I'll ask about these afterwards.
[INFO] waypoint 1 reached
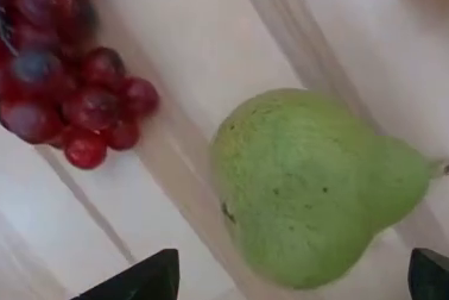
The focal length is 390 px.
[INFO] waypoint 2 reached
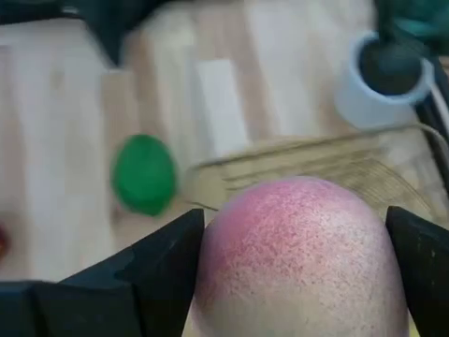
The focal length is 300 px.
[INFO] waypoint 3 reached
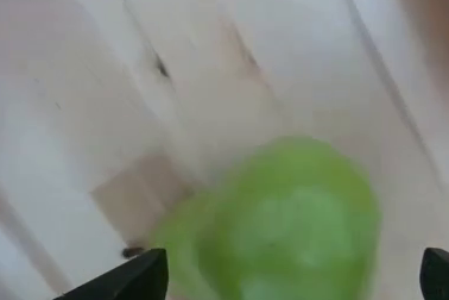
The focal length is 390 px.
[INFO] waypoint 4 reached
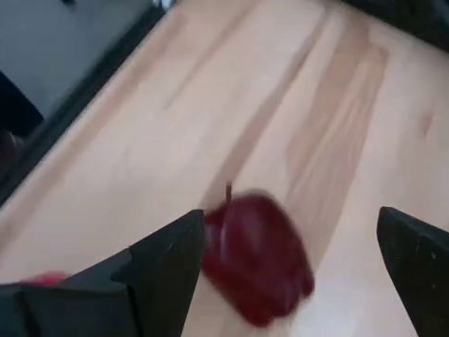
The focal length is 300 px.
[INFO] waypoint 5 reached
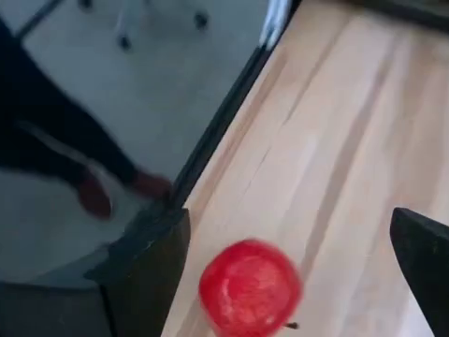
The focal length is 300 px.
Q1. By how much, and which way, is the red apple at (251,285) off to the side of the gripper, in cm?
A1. Left by 1.8cm.

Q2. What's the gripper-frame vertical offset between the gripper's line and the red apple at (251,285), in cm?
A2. Down by 10.1cm.

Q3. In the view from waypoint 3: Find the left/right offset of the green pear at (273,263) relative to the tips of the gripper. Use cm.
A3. Left by 0.6cm.

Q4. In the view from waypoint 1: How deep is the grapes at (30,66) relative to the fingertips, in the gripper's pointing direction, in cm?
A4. 5.2cm.

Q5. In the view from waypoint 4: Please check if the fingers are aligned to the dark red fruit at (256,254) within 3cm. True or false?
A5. False.

